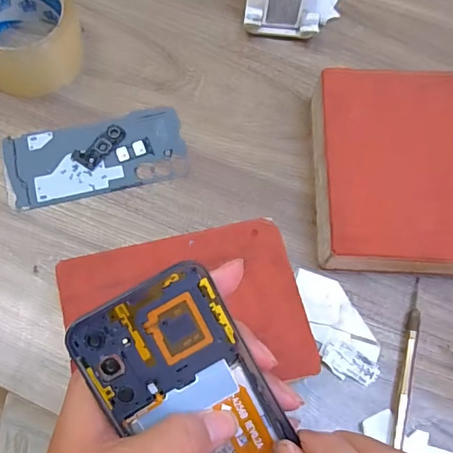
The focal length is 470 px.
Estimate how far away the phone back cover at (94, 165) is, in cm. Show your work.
Endpoints: (5, 177), (184, 141)
Real span ≈ 15.6 cm
Apparent span = sqrt((184 - 5)^2 + (177 - 141)^2) = 183 px
Depth = focal length * real span / apparent span = 470 * 15.6 / 183 = 40.1 cm
